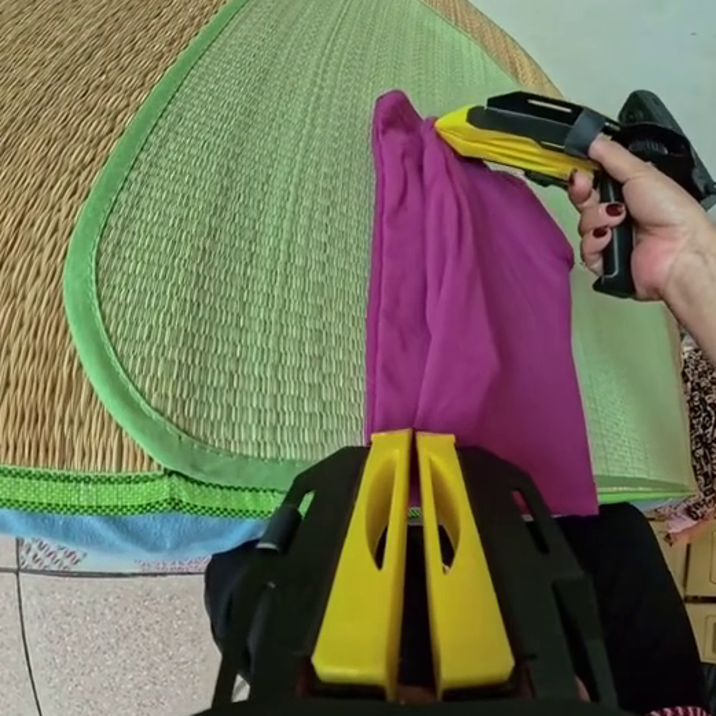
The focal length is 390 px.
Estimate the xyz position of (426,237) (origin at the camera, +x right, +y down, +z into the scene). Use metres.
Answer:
(0.059, -0.112, 0.346)

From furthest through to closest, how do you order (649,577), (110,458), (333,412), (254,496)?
(649,577)
(333,412)
(254,496)
(110,458)

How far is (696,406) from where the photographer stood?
113.0cm

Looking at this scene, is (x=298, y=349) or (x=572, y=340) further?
(x=572, y=340)

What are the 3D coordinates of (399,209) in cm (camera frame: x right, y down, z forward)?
(3.4, -13.8, 34.9)

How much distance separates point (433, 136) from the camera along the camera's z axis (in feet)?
1.265

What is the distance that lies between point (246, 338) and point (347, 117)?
0.295 m

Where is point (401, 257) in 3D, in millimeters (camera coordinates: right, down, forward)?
(36, -87, 331)

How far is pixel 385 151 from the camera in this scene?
0.375 m

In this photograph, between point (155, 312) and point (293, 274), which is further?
point (293, 274)

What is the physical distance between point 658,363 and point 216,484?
1.224 metres

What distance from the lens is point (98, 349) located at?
19.1cm

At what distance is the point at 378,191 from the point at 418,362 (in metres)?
0.179

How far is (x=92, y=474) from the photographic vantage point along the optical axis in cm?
17.1

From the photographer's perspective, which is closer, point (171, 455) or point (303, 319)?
point (171, 455)

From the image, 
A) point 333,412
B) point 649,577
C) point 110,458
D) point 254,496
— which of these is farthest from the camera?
point 649,577

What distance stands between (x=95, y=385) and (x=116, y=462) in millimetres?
42

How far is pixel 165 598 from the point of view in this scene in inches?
28.82

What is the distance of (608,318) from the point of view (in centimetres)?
69.5

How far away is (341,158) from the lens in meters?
0.363

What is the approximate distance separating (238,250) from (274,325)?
6.1 cm

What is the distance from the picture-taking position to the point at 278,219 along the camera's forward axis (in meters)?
0.296

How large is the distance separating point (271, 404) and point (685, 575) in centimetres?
250.8
